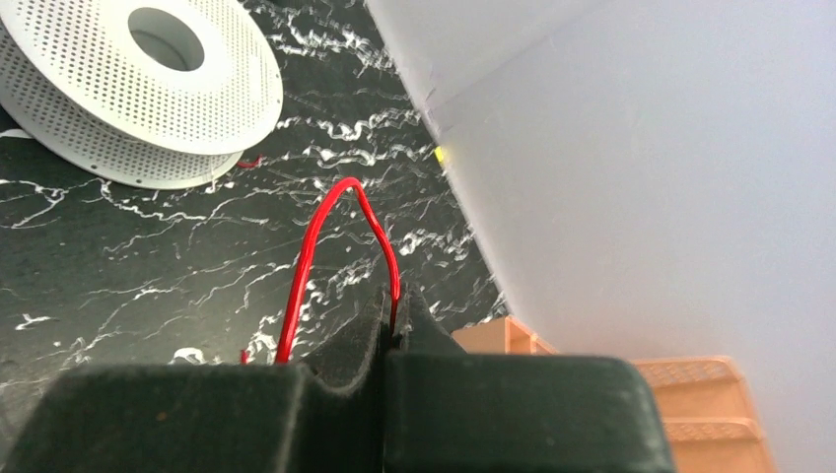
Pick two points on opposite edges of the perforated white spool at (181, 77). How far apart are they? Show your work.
Physical size ≈ 18.1 cm
Opposite edges: (45, 77), (279, 77)
Size in pixels = 279 - 45 = 234 px
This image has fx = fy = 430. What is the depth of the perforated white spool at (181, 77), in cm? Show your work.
Depth = focal length * physical size / size in pixels = 430 * 18.1 / 234 = 33.3 cm
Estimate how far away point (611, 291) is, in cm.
66.0
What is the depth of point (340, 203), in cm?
51.0
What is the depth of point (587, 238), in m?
0.661
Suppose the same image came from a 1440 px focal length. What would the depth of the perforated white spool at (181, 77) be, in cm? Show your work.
Depth = focal length * physical size / size in pixels = 1440 * 18.1 / 234 = 111.4 cm
